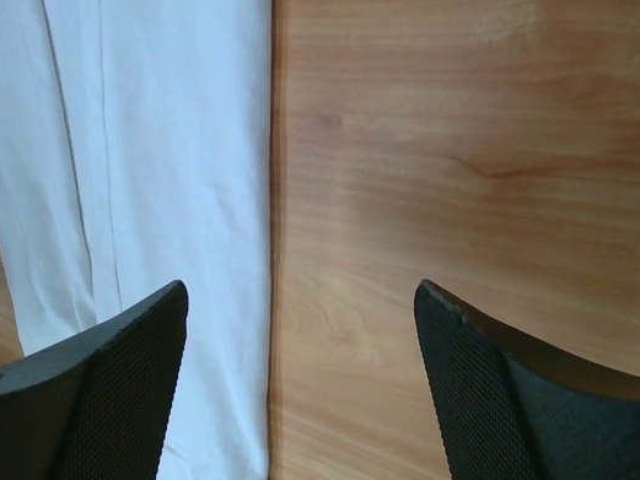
As for the surface at (405, 470) and the surface at (563, 281), the farther away is the surface at (405, 470).
distance from the surface at (376, 177) to the surface at (405, 470) is roughly 5.0 inches
The image puts the surface at (620, 70) at a depth of 5.1 inches.
The extra depth of the surface at (134, 188) over the surface at (530, 215) is 3.7 inches.
Between the surface at (85, 221) and the surface at (376, 177), the nearer to the camera turns out to be the surface at (376, 177).
